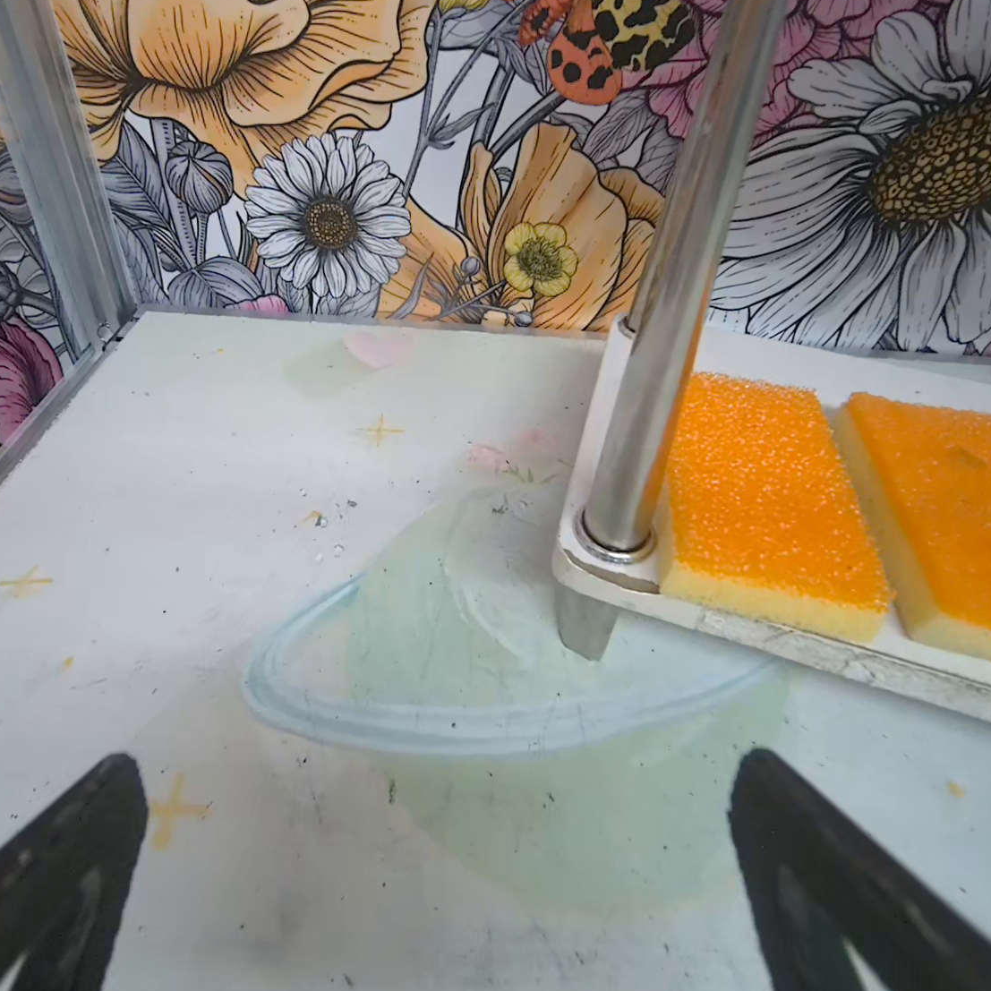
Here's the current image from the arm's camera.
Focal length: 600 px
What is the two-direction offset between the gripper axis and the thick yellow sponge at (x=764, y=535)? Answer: right by 4.5 inches and down by 1.3 inches
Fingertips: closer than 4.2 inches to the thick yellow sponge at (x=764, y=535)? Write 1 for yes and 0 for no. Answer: 0
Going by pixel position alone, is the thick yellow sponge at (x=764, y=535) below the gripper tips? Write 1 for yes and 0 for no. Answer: 0
